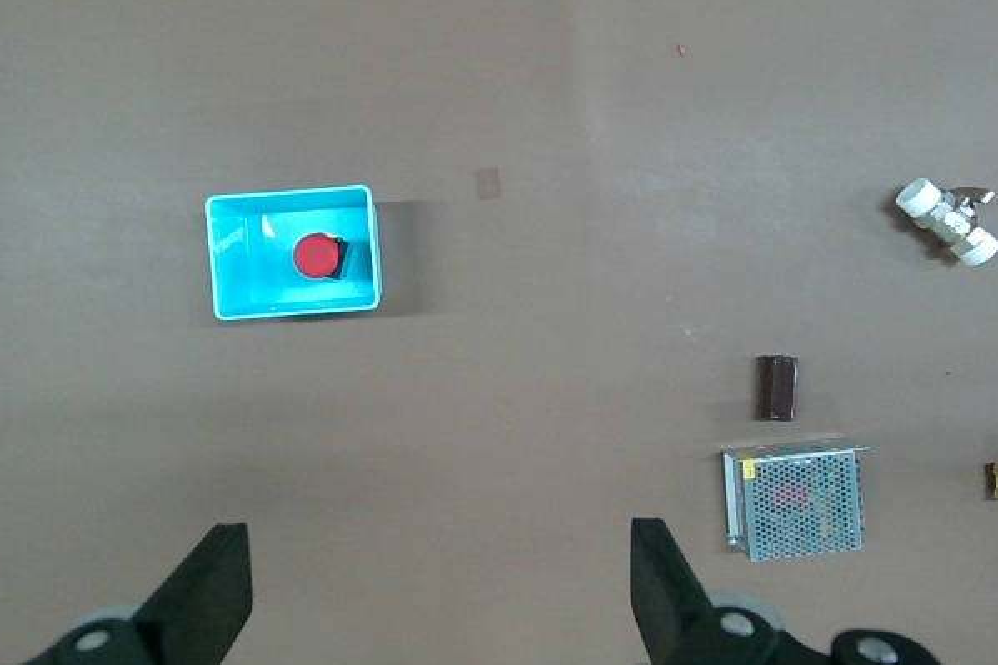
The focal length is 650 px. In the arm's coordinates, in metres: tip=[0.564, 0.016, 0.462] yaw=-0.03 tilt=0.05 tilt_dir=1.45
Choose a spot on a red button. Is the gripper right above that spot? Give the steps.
Red button: pixel (319, 255)
Where the gripper would land: (473, 337)
Gap right in the picture: about -0.129 m
Gap up in the picture: about 0.080 m
Picture right, in the arm's axes = (cos(yaw), sin(yaw)) = (cos(-0.03), sin(-0.03)) = (1.000, -0.030)
Picture up, in the arm's axes = (-sin(yaw), cos(yaw)) = (0.030, 1.000)
Move = gap right * picture right + gap up * picture up = -0.129 * (1.000, -0.030) + 0.080 * (0.030, 1.000) = (-0.127, 0.084) m
Goal = tip + move = (0.564, 0.016) + (-0.127, 0.084) = (0.437, 0.100) m
Length of the move = sqrt((-0.127)^2 + 0.084^2) = 0.152 m
Lined up (within 0.02 m)? 0.152 >= 0.02, so no
